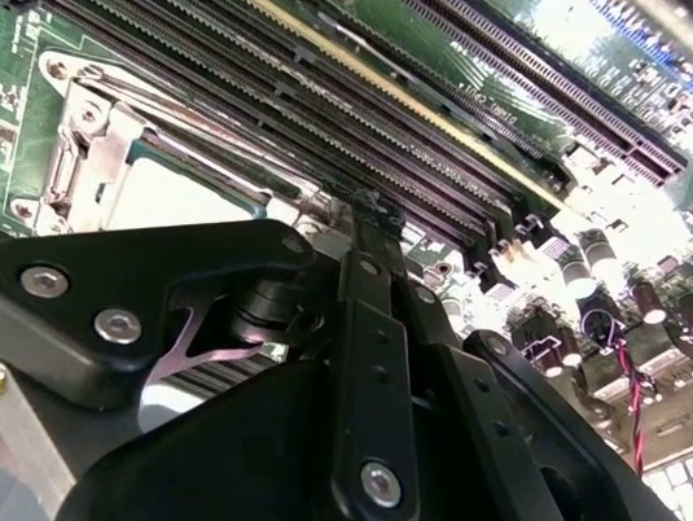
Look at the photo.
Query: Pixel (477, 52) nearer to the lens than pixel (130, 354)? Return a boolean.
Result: false
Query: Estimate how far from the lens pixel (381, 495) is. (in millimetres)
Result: approx. 61 millimetres
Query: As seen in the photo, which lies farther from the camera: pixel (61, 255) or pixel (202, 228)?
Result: pixel (202, 228)
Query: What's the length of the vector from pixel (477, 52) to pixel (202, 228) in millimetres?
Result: approx. 70 millimetres
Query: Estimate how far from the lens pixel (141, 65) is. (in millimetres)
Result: approx. 130 millimetres
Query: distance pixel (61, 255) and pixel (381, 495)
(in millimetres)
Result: approx. 58 millimetres
